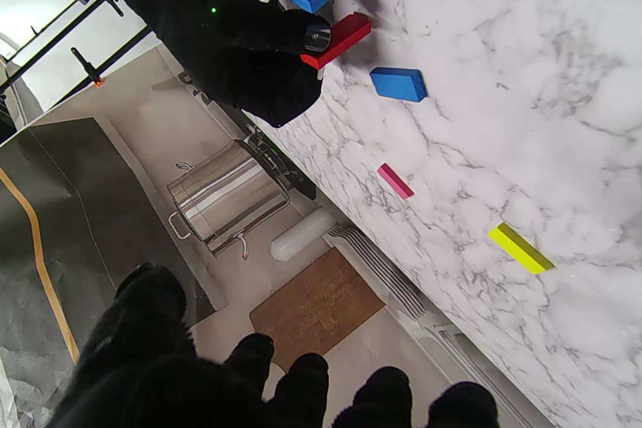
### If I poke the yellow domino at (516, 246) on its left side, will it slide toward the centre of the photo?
No

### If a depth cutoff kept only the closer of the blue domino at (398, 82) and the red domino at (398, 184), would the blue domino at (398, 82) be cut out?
No

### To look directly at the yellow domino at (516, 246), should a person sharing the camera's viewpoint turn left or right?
Right

